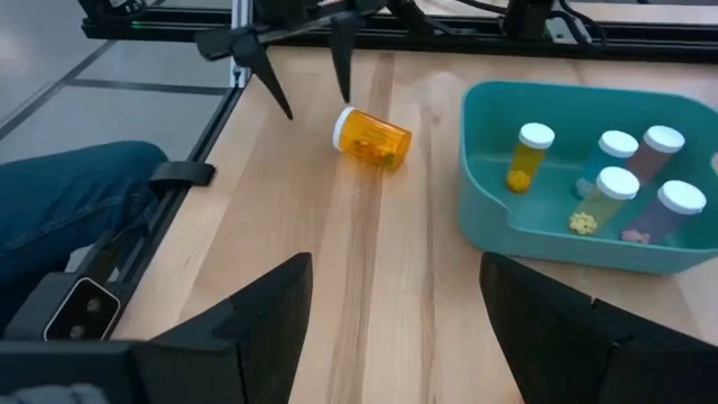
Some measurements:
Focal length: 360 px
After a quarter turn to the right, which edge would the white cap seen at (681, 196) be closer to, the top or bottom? bottom
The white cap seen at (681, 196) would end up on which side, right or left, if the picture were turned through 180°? left
